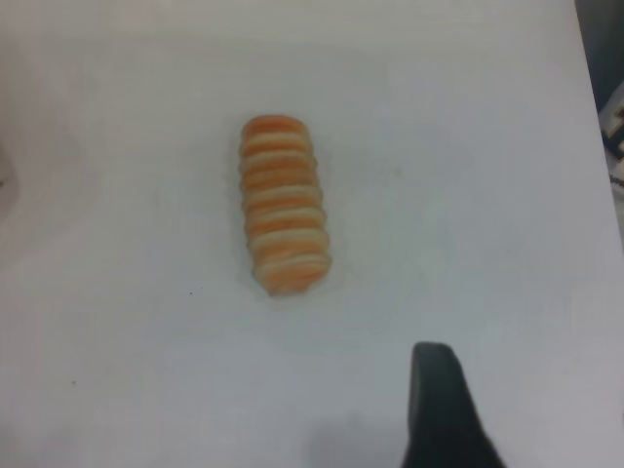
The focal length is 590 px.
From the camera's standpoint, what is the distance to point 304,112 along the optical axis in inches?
20.27

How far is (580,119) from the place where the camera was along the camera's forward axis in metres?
0.537

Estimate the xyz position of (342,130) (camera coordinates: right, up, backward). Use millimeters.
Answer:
(31, 94, -512)

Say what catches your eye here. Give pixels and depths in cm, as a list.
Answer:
- bread (284,205): 44.2 cm

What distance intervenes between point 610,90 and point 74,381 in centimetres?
59.4

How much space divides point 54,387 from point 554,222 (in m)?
0.413

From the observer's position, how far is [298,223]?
1.435ft

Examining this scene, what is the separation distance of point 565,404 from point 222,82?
0.381 metres

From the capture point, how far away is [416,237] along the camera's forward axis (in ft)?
1.598

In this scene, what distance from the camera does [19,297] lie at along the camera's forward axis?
0.445 metres

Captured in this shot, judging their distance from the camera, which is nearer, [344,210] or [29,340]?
[29,340]

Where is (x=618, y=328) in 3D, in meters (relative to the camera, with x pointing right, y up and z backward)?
(0.249, -0.072, -0.478)

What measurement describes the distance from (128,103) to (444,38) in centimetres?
29.0

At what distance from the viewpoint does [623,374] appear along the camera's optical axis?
1.529 ft

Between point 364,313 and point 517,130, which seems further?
point 517,130

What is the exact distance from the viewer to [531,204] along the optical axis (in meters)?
0.506

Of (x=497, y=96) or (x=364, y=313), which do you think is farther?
(x=497, y=96)

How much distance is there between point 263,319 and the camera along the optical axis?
0.454 metres
